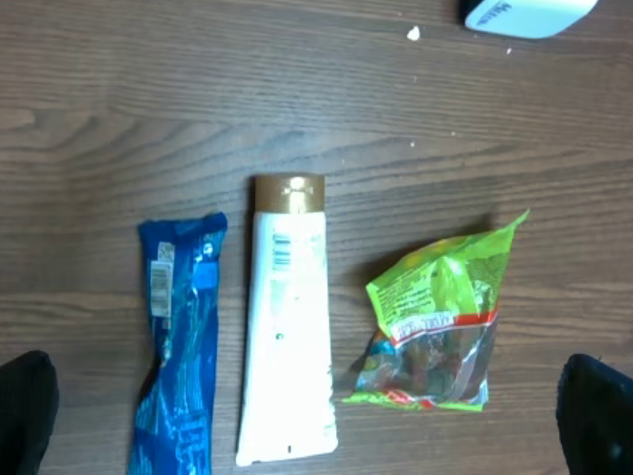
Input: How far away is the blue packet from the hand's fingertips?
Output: 24.2 cm
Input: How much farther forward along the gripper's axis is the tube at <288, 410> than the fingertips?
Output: 17.6 cm
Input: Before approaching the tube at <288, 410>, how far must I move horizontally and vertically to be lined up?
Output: Left 1.0 cm, down 20.9 cm
